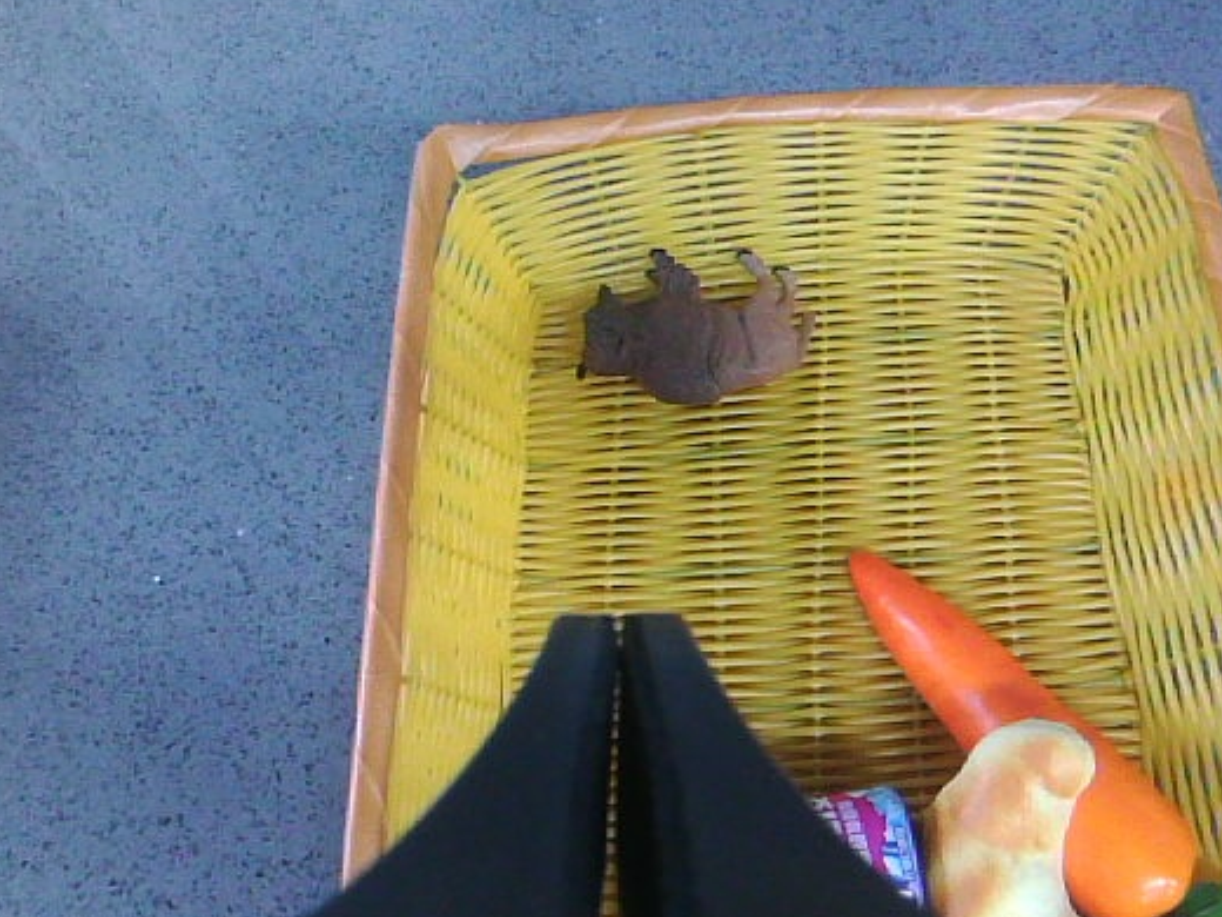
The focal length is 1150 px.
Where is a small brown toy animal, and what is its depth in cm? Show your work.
Position in the image: (689, 349)
Edges: (586, 326), (811, 326)
Apparent size = 811 - 586 = 225 px
True size ≈ 8.8 cm
Depth = focal length × true size / apparent size = 1150 × 8.8 / 225 = 45.0 cm
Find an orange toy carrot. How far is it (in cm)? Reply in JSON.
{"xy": [1129, 845], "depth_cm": 33.9}
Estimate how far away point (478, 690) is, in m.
0.393
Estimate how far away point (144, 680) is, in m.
0.427
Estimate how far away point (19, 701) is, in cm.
42.6
